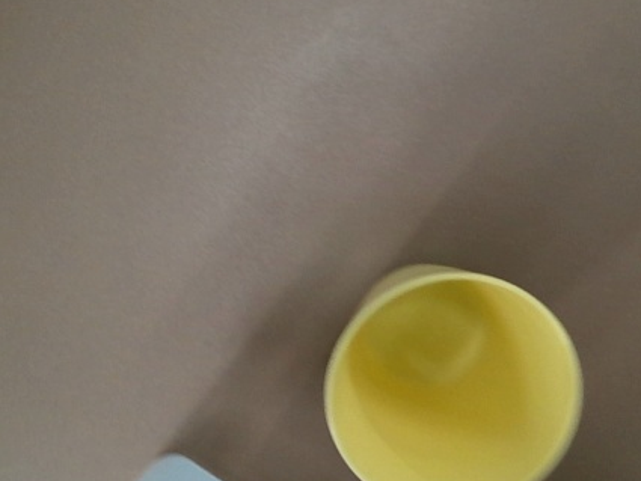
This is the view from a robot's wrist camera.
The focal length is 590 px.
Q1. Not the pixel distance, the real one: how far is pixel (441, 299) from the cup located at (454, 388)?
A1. Around 3.9 cm.

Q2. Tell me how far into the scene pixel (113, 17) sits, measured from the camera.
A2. The depth is 24.4 cm.

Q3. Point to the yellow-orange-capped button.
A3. I can't tell, because I don't see any yellow-orange-capped button.

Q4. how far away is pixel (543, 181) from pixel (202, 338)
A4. I'd say 16.1 cm.

